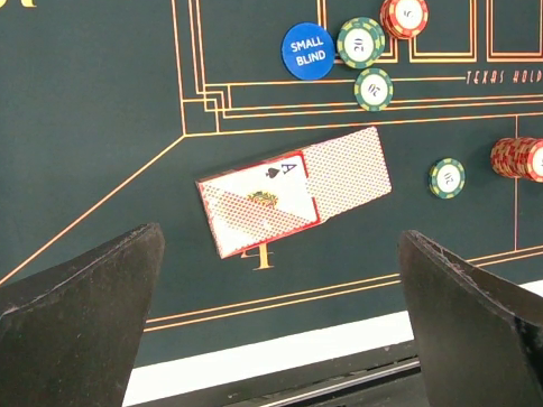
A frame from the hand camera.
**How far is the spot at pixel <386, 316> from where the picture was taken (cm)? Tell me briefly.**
The spot at pixel <386, 316> sits about 44 cm away.

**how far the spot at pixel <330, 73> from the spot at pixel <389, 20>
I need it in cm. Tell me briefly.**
approx 7 cm

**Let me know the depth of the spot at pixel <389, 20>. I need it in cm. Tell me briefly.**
Approximately 38 cm.

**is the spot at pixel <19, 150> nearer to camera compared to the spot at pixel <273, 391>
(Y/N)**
Y

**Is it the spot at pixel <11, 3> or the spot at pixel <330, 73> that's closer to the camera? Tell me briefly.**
The spot at pixel <11, 3> is closer to the camera.

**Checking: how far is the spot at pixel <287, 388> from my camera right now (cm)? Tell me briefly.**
Depth: 43 cm.

